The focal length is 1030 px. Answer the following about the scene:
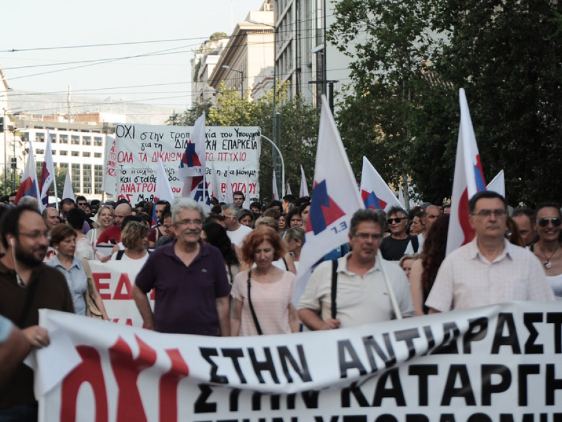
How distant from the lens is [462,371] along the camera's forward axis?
525 centimetres

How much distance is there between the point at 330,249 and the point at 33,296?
207 cm

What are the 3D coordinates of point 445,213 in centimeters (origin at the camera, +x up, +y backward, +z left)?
(-2, -667, -106)

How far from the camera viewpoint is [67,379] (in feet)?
15.6

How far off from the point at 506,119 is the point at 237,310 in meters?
16.1

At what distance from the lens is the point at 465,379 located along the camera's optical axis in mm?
5244

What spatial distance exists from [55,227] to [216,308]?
1.73 metres

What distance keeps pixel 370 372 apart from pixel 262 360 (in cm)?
54

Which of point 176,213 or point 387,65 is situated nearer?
point 176,213

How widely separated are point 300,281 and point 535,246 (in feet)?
6.40

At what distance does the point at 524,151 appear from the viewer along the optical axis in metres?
21.9

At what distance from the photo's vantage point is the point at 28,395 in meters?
4.59

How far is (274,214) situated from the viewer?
11.6 metres

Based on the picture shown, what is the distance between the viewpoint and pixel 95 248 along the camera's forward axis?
413 inches

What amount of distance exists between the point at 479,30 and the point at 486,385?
17248 millimetres

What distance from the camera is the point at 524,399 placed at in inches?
206

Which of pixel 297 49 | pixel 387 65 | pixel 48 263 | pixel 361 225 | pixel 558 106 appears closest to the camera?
pixel 361 225

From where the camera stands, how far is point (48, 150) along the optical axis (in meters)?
18.5

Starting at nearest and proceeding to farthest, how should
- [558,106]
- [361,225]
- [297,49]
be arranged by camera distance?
[361,225]
[558,106]
[297,49]

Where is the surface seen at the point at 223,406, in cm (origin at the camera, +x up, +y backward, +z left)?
(-95, -501, 28)

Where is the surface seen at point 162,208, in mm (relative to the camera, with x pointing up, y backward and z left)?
(37, -12997, 1505)

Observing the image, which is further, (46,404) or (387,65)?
(387,65)

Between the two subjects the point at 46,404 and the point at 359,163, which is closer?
the point at 46,404
